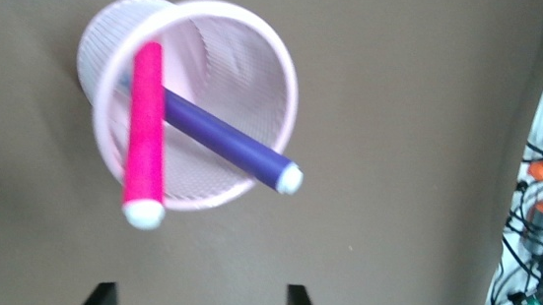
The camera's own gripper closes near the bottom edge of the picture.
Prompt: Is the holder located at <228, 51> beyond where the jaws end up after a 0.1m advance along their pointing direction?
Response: no

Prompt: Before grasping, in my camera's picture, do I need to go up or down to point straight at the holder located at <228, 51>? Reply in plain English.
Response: For the fingers to point right at the holder located at <228, 51>, the wrist-cam view says move up.

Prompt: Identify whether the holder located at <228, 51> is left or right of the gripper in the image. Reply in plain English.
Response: In the photo, the holder located at <228, 51> is found to the right of the gripper.

